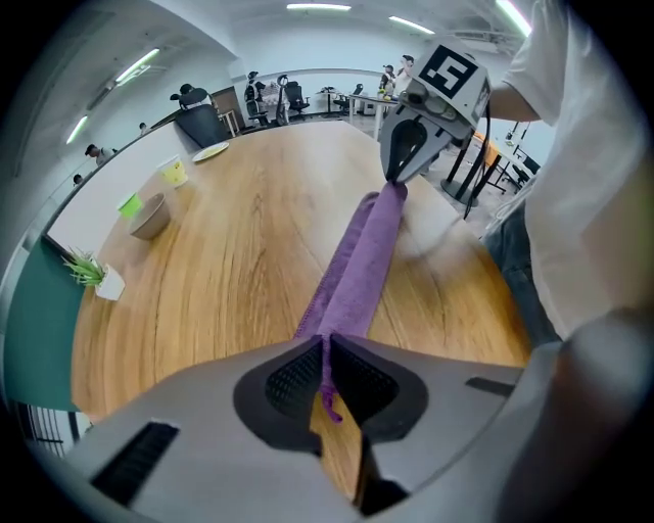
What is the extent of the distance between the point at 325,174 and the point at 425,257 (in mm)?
244

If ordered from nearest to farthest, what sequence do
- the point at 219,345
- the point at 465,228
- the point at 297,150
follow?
1. the point at 219,345
2. the point at 465,228
3. the point at 297,150

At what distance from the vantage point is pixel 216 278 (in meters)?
0.173

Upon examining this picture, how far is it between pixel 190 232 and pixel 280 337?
245mm

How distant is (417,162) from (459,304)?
0.628 ft

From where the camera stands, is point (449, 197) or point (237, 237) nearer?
point (237, 237)

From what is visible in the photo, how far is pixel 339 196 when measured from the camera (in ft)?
0.819

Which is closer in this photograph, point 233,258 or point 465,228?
point 233,258

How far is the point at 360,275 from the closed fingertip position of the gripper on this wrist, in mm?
58

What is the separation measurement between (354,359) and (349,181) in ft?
0.956

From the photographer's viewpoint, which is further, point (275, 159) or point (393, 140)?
point (275, 159)

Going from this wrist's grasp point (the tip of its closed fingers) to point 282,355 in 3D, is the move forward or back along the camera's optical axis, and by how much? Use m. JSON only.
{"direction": "back", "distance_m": 0.035}

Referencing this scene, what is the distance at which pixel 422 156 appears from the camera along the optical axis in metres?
0.161

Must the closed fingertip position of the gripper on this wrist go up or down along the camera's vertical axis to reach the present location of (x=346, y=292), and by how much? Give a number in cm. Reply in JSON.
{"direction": "up", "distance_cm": 2.5}

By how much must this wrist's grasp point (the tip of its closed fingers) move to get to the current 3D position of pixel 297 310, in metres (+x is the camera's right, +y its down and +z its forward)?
(-0.037, -0.002, 0.044)

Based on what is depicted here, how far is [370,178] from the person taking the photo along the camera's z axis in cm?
28.3

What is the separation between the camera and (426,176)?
164.0 centimetres

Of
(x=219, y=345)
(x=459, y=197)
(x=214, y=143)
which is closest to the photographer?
(x=219, y=345)

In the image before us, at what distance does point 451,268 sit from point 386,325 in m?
0.127

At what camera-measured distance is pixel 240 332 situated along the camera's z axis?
0.463 ft

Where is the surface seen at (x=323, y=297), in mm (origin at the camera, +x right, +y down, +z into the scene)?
(-3, 39, 159)

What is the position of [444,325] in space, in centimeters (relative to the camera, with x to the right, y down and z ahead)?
(13.2, 7.3, 14.1)

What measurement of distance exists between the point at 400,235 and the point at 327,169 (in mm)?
215

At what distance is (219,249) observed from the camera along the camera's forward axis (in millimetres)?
197

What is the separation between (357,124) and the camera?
109.79 inches

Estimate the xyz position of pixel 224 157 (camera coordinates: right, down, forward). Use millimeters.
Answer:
(-330, -335, 390)

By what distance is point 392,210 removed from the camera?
0.606 ft
